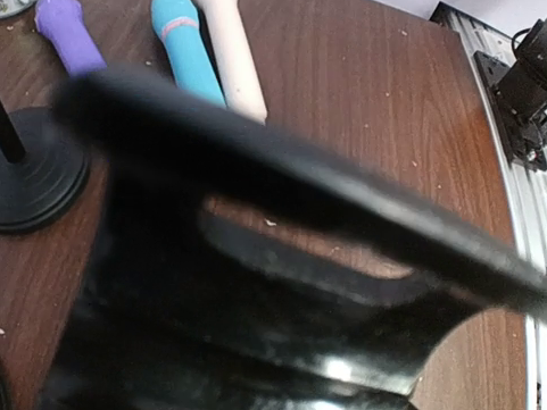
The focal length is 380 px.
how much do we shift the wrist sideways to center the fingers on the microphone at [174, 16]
Left by 7.0 cm
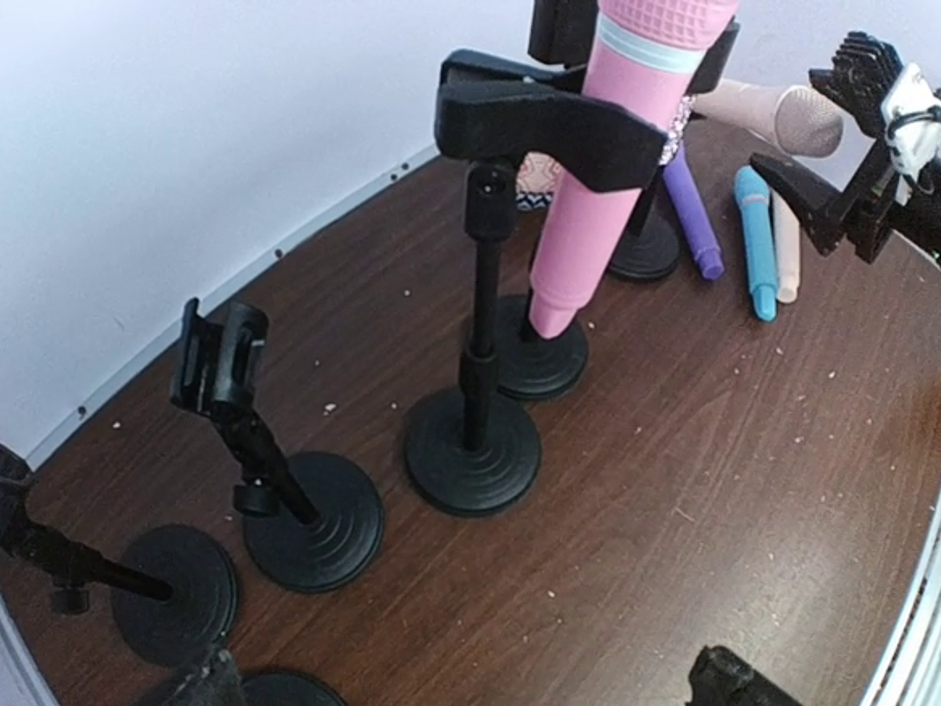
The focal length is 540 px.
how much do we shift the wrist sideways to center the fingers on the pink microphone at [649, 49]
Right by 5.4 cm
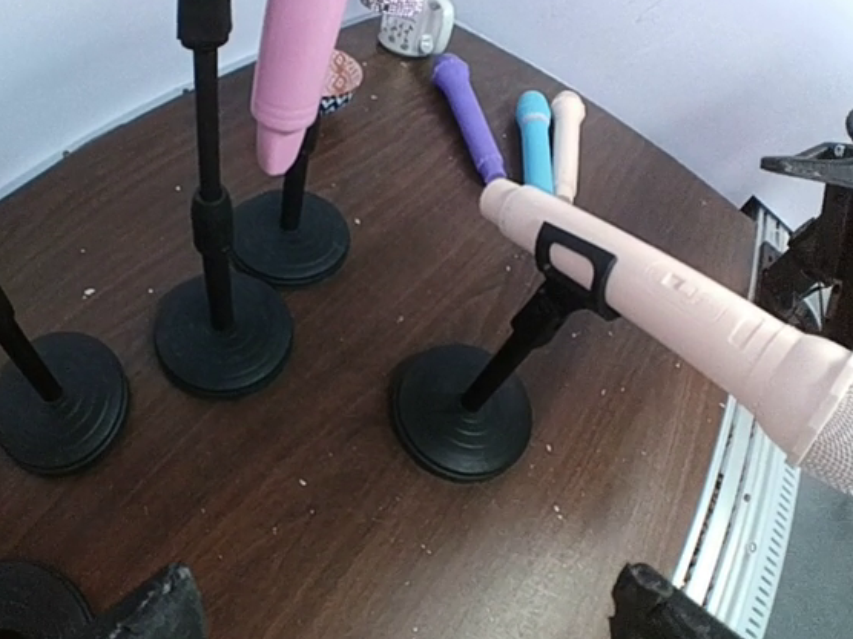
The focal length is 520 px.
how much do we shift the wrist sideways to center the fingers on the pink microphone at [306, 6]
Left by 4.0 cm
